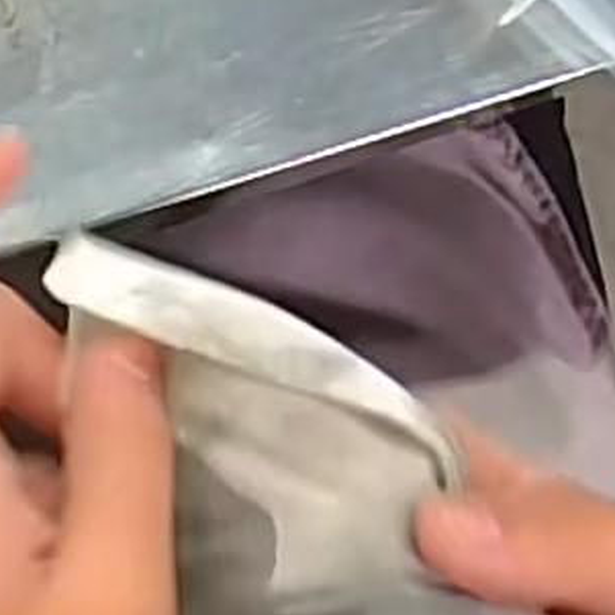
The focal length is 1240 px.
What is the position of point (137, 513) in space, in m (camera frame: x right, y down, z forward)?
(-0.033, 0.040, 0.239)

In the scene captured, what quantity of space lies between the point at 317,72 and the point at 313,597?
0.13 meters

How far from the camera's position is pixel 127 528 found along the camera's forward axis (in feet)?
0.78

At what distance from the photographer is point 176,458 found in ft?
0.83

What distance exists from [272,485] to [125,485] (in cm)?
2.9

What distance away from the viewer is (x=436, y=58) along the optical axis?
0.31 meters

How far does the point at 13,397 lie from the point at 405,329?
0.690 ft

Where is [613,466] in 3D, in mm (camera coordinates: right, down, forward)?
(106, 55, 445)

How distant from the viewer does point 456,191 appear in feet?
1.52

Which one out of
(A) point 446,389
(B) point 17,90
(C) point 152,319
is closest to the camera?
(C) point 152,319

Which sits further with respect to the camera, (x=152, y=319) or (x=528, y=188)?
(x=528, y=188)

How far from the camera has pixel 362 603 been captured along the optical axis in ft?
0.77

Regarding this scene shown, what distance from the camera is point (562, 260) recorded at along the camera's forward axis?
45.9cm

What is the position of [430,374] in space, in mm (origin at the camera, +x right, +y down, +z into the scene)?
(42, 23, 438)

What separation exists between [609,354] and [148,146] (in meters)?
0.23

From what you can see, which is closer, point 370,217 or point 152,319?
point 152,319

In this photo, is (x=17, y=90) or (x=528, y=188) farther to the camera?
(x=528, y=188)

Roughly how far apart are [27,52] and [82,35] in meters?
0.01

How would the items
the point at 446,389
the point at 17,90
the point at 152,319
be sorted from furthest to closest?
the point at 446,389
the point at 17,90
the point at 152,319

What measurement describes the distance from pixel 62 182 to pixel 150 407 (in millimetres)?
66

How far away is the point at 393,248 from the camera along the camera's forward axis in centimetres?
45.1

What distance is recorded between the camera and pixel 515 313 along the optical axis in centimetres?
45.4

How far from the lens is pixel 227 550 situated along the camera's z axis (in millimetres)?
244
